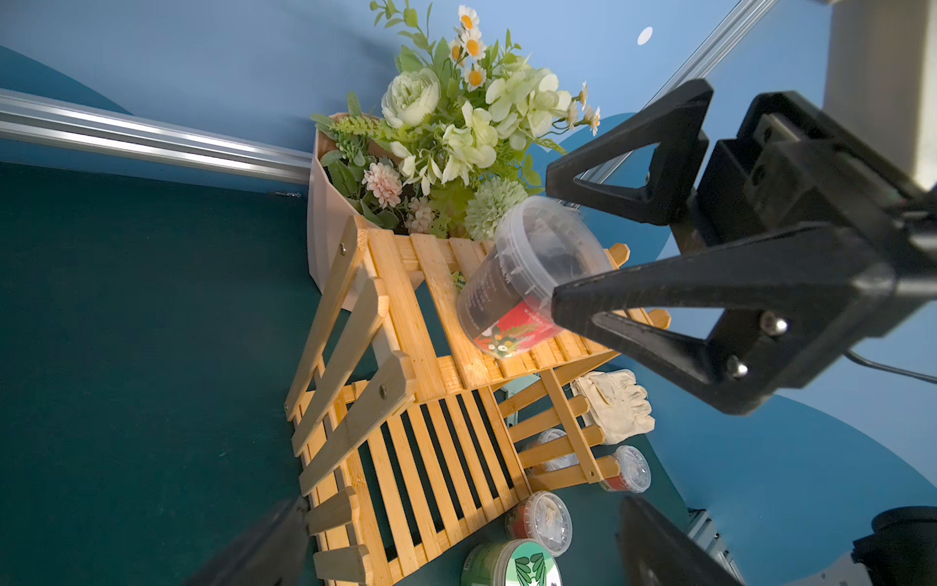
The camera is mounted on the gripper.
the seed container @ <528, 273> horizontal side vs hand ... Right.
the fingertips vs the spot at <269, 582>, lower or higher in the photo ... Higher.
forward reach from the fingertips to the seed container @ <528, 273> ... 0.070 m.
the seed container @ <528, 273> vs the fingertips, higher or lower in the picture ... Higher.
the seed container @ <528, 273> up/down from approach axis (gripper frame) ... Up: 0.041 m.
